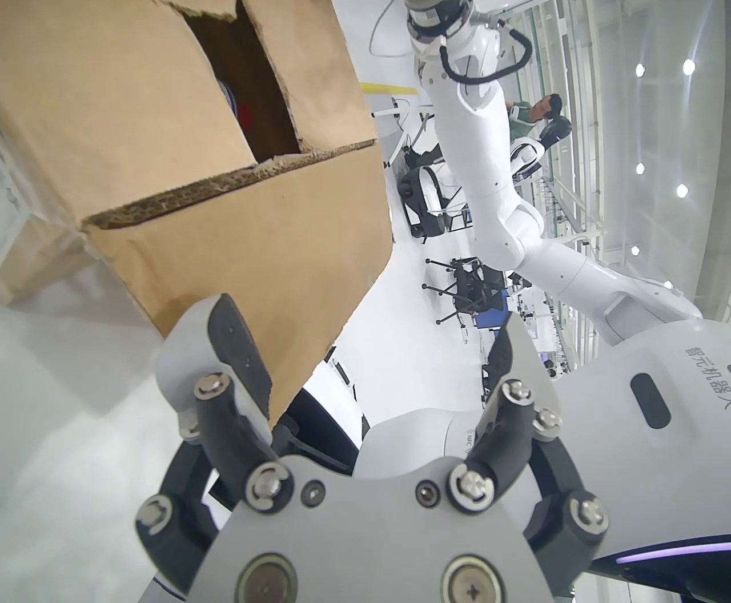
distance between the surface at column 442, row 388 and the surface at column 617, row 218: 730 centimeters
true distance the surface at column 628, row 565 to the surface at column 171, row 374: 44 centimeters
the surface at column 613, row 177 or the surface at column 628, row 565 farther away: The surface at column 613, row 177
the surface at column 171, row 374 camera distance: 8 centimeters
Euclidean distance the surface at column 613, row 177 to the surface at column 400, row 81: 647 centimeters
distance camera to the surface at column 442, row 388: 305 centimeters
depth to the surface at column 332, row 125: 24 centimeters
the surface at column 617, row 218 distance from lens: 669 centimeters
